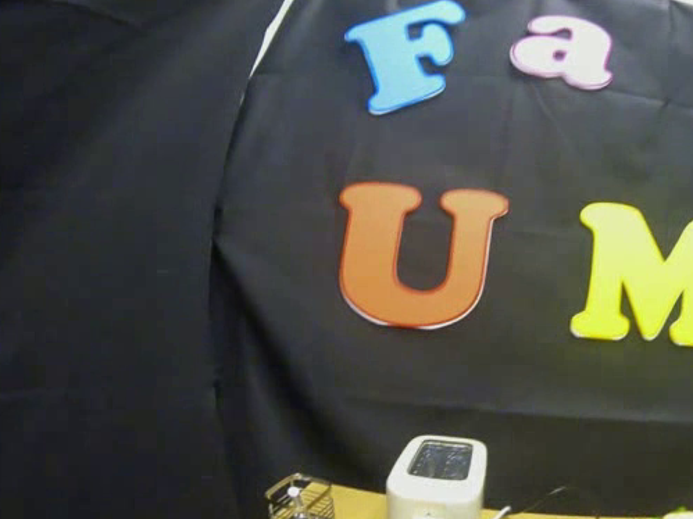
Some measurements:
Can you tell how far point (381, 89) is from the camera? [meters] roughly 0.940 m
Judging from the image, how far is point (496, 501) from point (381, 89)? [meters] roughly 0.991 m
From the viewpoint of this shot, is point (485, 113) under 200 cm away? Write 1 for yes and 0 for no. 1
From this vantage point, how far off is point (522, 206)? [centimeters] roughly 78.4 cm
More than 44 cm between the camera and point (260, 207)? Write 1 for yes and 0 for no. 1
